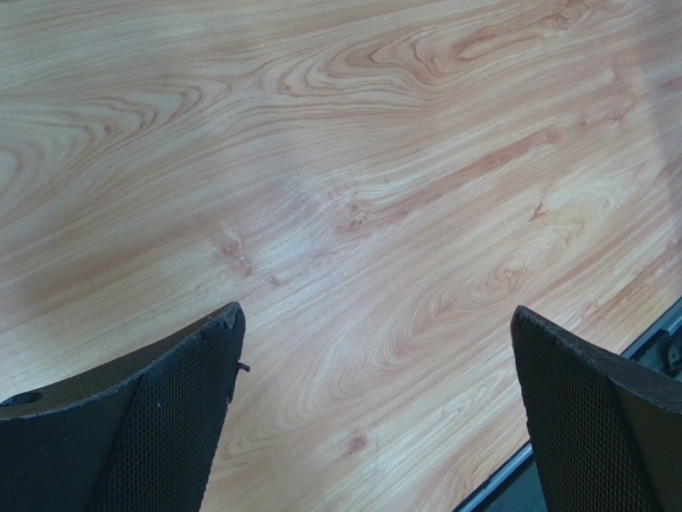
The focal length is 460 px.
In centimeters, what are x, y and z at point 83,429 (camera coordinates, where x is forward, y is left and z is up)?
(7.2, 3.9, -2.6)

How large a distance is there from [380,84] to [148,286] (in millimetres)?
212

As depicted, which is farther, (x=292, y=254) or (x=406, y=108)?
(x=406, y=108)

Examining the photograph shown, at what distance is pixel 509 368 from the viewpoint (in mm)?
419

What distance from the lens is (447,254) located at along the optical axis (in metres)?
0.378

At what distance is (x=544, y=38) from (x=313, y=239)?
0.972 ft

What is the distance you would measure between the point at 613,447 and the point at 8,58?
0.304 meters

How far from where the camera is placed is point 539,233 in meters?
0.427

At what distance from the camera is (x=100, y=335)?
0.886 ft

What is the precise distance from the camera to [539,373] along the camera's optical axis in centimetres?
11.8

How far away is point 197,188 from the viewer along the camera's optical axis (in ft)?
0.948

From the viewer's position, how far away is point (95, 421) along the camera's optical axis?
0.075 metres

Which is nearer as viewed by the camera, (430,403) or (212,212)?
(212,212)

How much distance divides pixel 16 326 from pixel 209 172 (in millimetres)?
131

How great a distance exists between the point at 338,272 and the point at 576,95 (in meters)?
0.308

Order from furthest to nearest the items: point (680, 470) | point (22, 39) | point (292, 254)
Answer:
point (292, 254) → point (22, 39) → point (680, 470)

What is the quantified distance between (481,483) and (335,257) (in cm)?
25.9

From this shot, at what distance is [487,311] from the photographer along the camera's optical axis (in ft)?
1.318

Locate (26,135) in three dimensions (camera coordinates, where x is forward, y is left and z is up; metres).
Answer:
(0.250, 0.161, 0.062)

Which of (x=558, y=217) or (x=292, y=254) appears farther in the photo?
(x=558, y=217)

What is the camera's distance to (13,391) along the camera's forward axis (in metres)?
0.254

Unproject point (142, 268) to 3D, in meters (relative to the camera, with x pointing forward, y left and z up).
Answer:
(0.278, 0.114, -0.007)

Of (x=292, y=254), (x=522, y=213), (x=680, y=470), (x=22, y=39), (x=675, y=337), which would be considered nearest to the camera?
(x=680, y=470)
